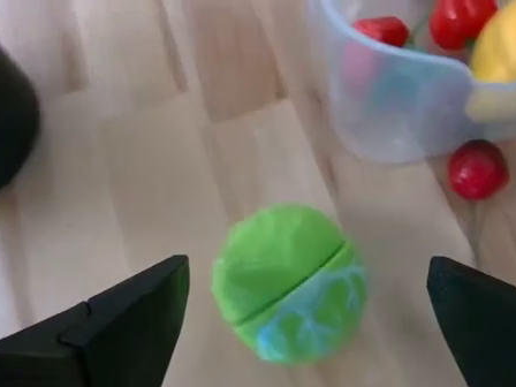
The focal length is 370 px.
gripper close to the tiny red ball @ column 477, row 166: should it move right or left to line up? Right.
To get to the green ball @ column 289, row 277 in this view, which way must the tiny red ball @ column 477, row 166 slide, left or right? Left.
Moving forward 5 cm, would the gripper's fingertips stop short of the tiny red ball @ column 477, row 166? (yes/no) No.
